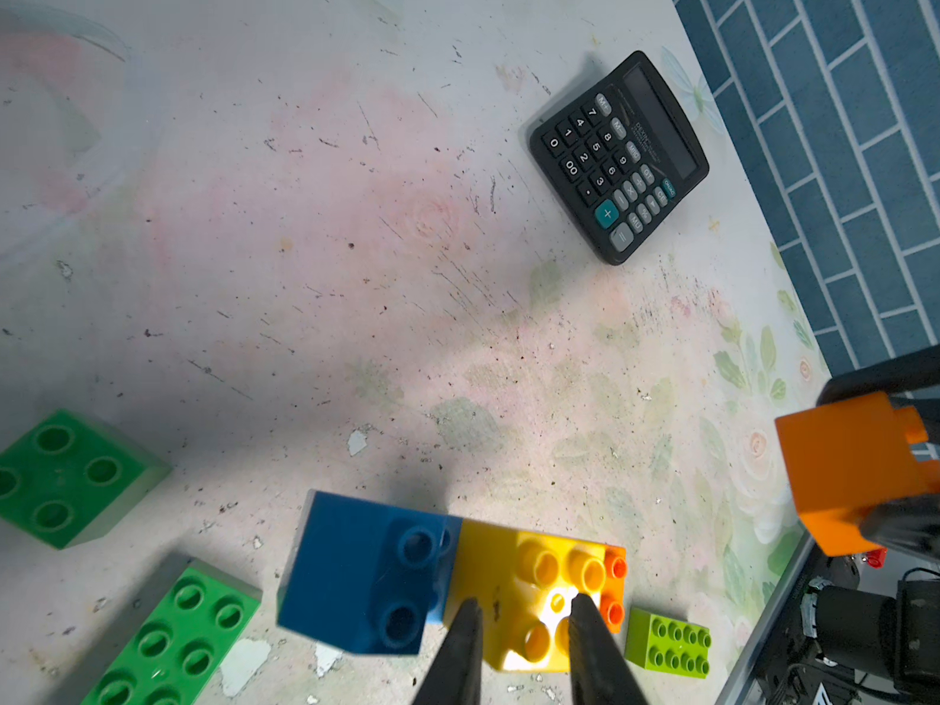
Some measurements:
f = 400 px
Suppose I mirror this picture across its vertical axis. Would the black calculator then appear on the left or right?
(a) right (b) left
b
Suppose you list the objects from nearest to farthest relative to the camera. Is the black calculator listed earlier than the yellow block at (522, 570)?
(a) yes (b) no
b
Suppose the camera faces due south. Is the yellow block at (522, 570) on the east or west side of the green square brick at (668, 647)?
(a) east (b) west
a
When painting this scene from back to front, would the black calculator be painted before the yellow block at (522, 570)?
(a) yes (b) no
a
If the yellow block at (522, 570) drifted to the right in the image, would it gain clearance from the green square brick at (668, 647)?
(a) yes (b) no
b
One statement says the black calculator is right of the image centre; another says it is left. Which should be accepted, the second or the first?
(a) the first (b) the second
a
